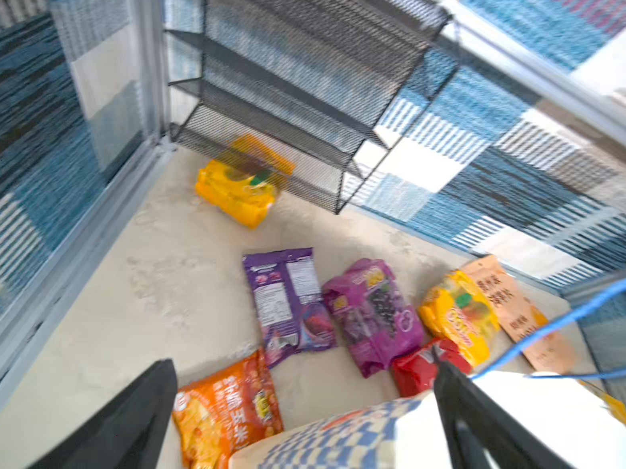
(1) Suppose the yellow packet @ column 458, row 316 and a cup placed at the exact middle of the image trade positions. Which way does the yellow packet @ column 458, row 316 travel, left or right?
(1) left
(2) right
Solution: (1) left
(2) Would the yellow packet @ column 458, row 316 mostly fit inside a crop of the image's left half?
(1) yes
(2) no
Solution: (2) no
(3) If the purple packet @ column 295, row 323 were packed so it is in the same image column as the pale orange packet @ column 551, row 354, would that mean pushing it left?
(1) no
(2) yes
Solution: (1) no
(4) If someone said the pale orange packet @ column 551, row 354 is to the right of the purple packet @ column 295, row 323 in this photo, would they be right?
(1) no
(2) yes
Solution: (2) yes
